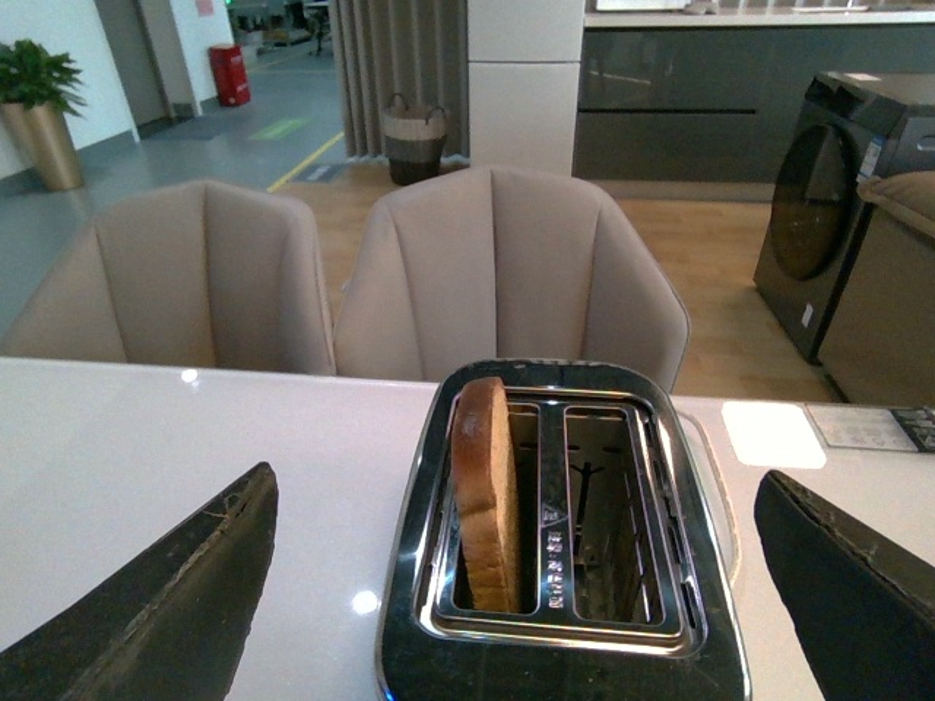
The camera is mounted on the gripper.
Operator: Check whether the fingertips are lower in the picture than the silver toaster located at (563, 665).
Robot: No
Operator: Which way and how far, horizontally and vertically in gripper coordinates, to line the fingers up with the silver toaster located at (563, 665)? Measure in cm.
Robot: 2.9 centimetres right / 14.3 centimetres down
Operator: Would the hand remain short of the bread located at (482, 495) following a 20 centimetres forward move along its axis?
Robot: No
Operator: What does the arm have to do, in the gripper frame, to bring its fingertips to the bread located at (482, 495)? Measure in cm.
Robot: 0.2 centimetres left / 10.9 centimetres down / 11.3 centimetres forward
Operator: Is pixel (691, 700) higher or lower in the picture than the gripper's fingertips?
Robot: Lower
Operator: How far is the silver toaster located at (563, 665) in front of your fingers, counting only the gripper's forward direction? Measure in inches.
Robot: 2.2 inches
